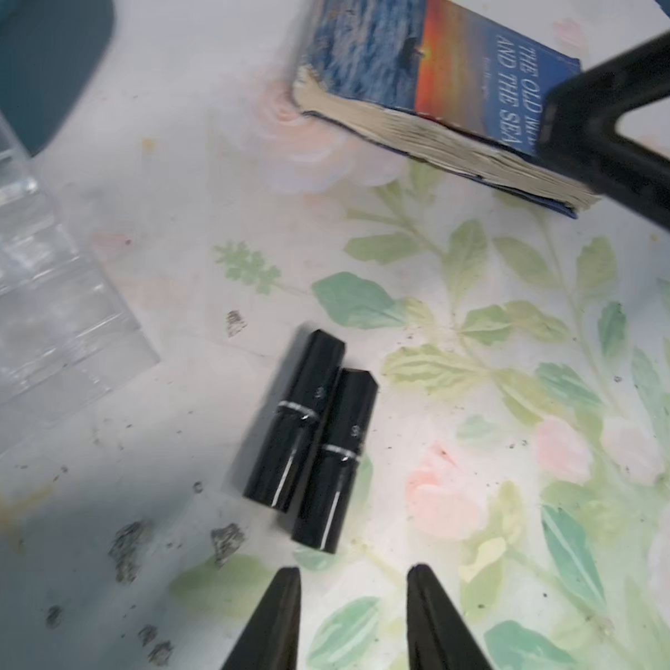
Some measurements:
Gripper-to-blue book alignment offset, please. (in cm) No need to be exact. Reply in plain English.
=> The in-plane displacement between the gripper axis and the blue book amounts to 4cm to the right and 13cm up.
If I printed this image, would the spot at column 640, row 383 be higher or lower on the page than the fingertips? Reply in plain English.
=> In the image, the spot at column 640, row 383 appears higher than the fingertips.
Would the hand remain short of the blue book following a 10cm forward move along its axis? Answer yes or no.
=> yes
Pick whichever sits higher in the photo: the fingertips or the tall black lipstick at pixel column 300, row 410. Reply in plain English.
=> The tall black lipstick at pixel column 300, row 410 is higher in the photo.
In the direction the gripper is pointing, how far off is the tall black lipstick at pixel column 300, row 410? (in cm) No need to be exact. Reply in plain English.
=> Only counting the approach direction, the tall black lipstick at pixel column 300, row 410 is forward of the fingertip plane by 7cm.
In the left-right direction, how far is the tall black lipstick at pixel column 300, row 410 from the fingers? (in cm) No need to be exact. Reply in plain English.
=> Taken left-right from the claw, the tall black lipstick at pixel column 300, row 410 is located 2cm to the left.
